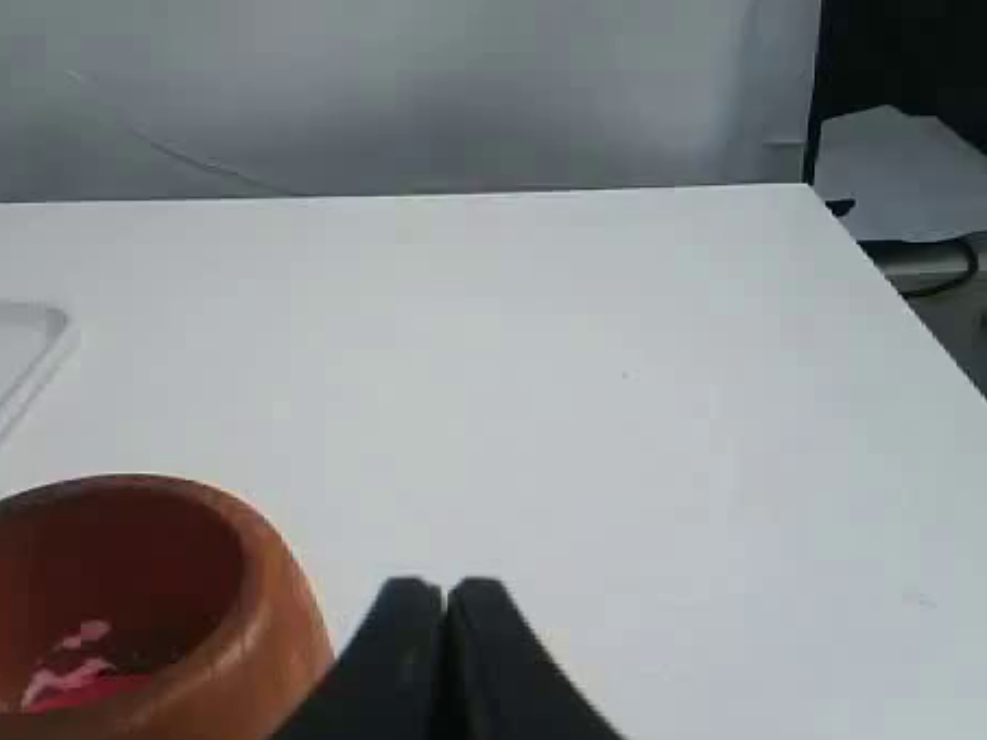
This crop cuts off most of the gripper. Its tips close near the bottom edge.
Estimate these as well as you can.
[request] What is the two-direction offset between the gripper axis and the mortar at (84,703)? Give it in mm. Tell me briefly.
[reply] It's 70 mm left and 59 mm down.
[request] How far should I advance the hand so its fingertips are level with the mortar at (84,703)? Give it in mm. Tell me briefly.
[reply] Close to 85 mm.
